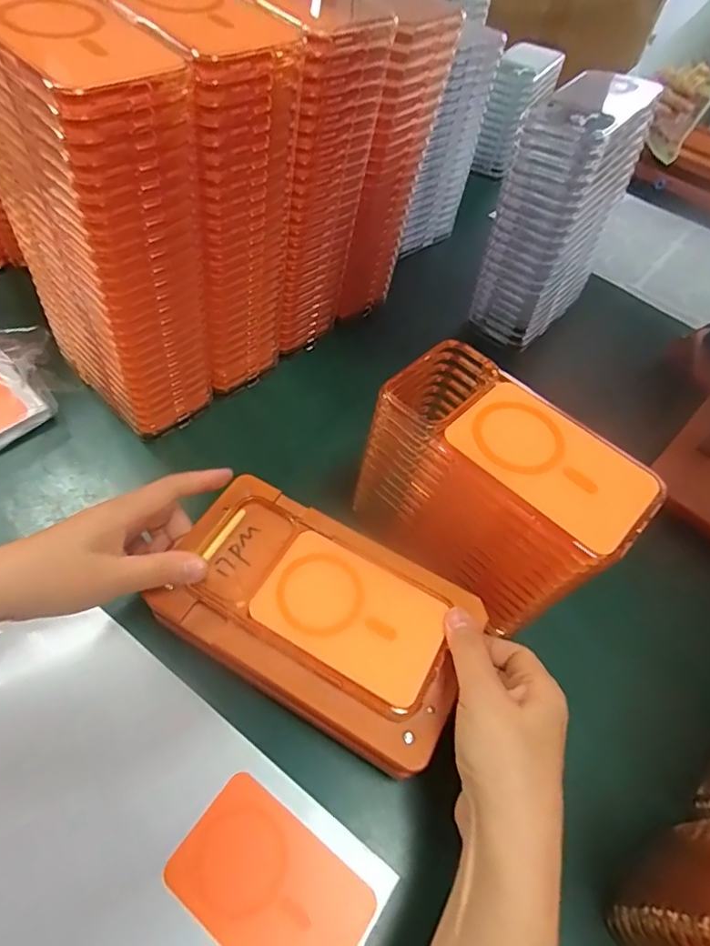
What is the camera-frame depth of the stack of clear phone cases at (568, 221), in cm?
52.6
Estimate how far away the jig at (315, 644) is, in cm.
33.7
